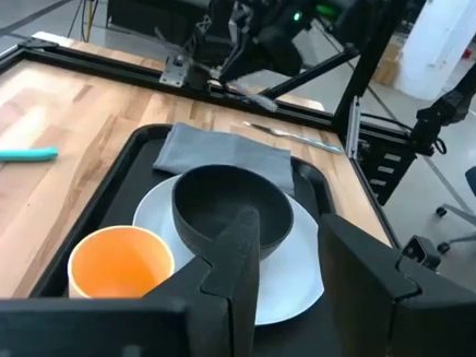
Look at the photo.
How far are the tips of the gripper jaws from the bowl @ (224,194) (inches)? around 15 inches
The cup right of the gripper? no
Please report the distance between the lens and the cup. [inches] around 14 inches
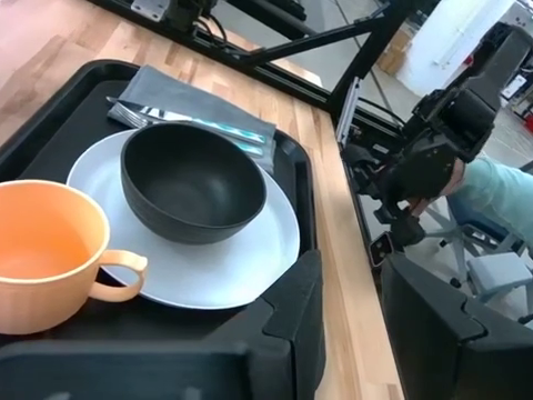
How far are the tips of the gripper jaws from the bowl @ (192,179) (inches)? around 15 inches
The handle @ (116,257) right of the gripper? no
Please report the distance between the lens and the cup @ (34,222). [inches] around 11 inches
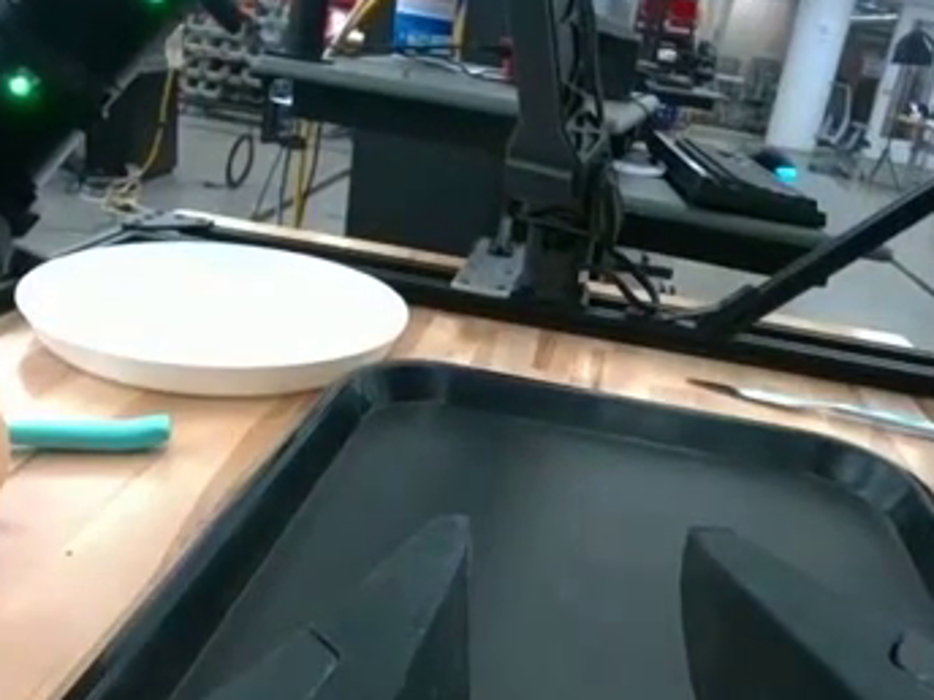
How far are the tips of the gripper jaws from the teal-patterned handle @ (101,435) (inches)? around 16 inches
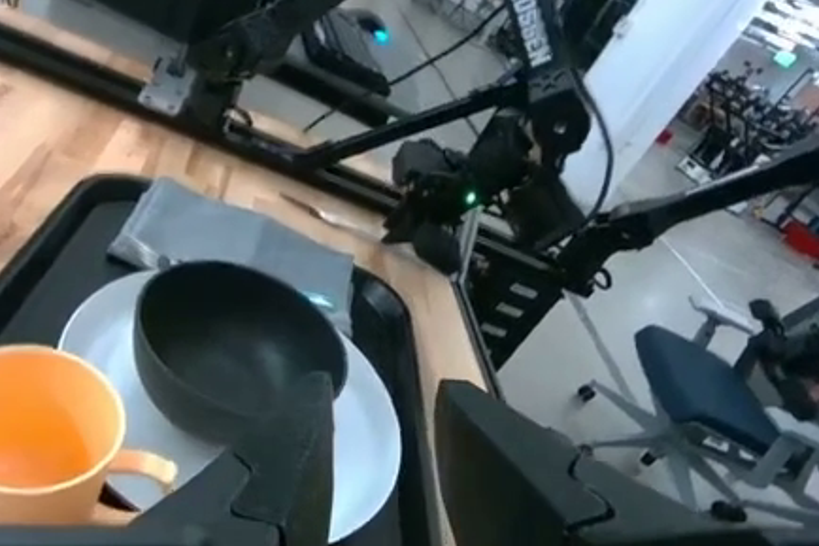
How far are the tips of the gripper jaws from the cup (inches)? around 12 inches
